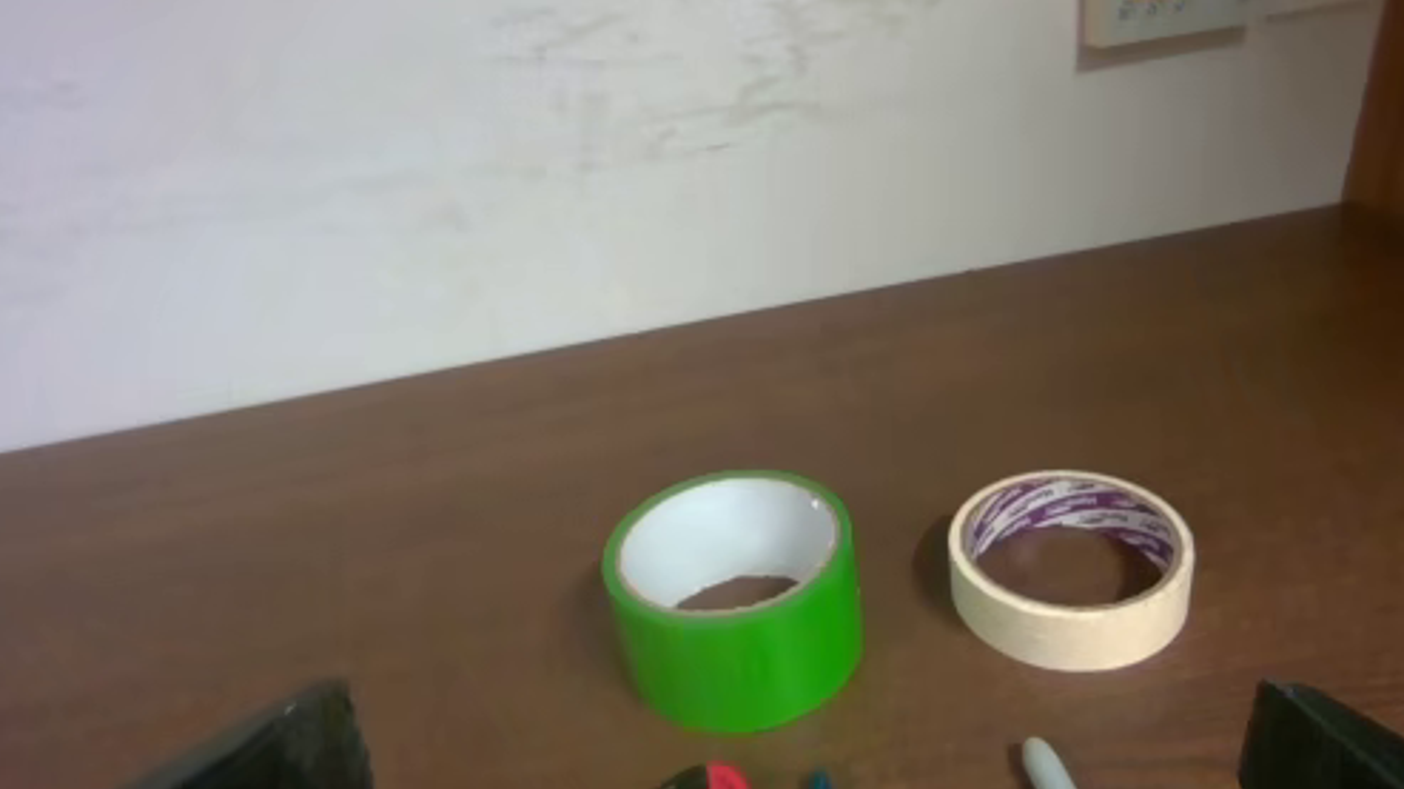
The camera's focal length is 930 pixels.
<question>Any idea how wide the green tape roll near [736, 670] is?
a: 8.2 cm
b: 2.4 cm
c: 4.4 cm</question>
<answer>a</answer>
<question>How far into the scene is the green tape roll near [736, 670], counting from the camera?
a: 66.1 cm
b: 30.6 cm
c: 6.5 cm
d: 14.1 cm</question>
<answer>b</answer>
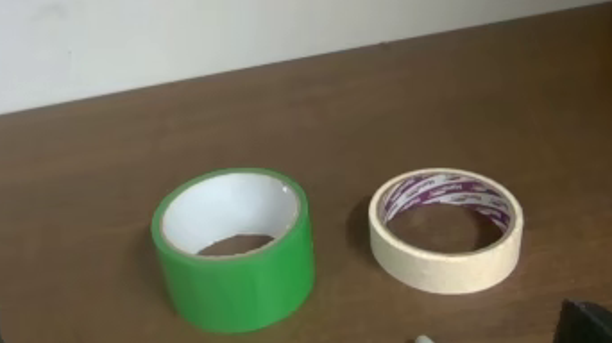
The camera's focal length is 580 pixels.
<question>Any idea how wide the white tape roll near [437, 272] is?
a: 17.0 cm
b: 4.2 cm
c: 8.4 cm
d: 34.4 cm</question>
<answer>c</answer>
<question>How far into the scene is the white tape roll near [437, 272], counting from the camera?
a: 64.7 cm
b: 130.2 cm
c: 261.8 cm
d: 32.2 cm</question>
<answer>d</answer>
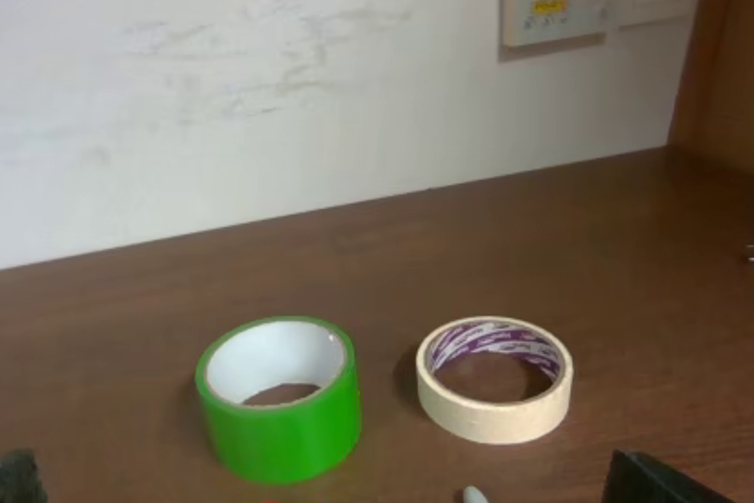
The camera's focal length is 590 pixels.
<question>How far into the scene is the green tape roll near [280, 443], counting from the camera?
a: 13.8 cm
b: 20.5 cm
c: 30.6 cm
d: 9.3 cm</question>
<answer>c</answer>
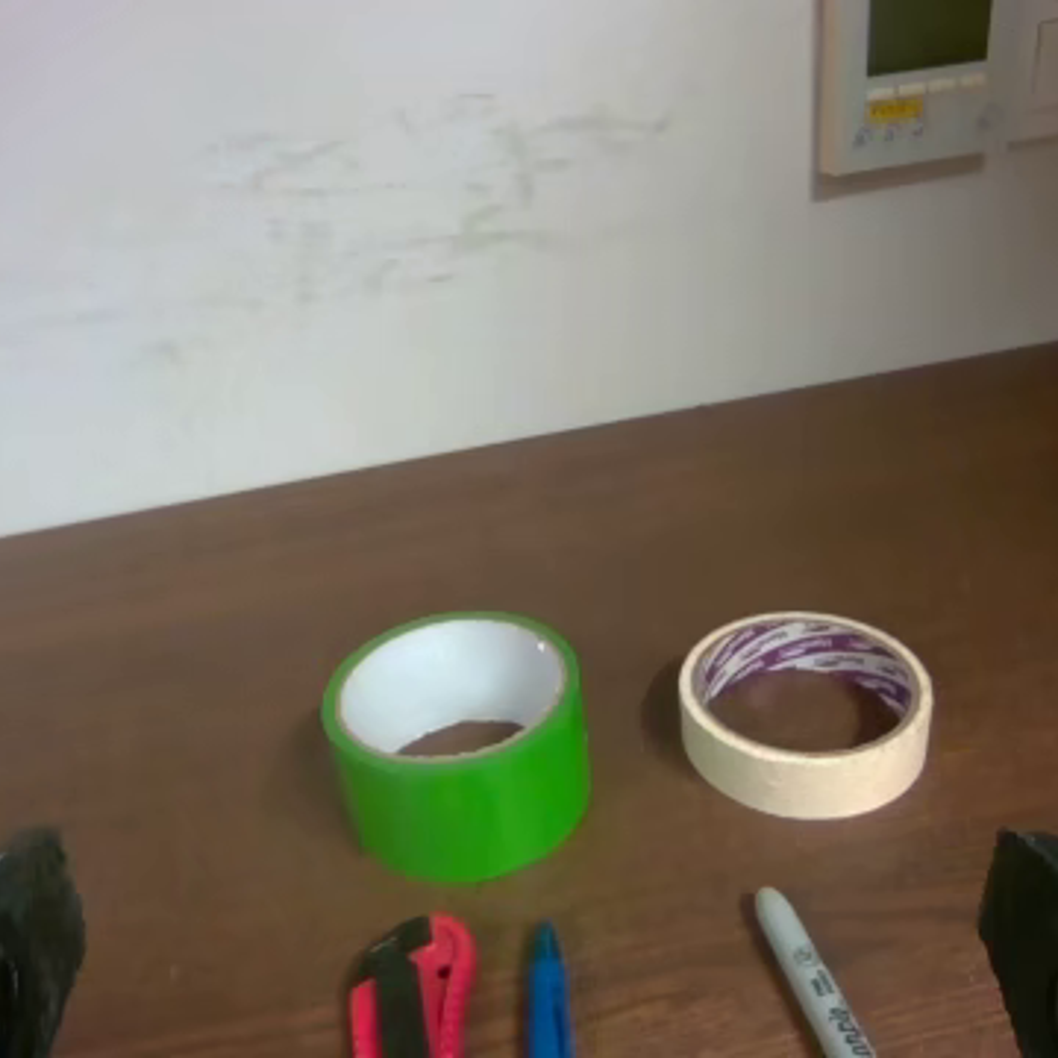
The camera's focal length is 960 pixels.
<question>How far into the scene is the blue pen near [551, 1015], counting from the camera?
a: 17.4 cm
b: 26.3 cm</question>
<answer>b</answer>
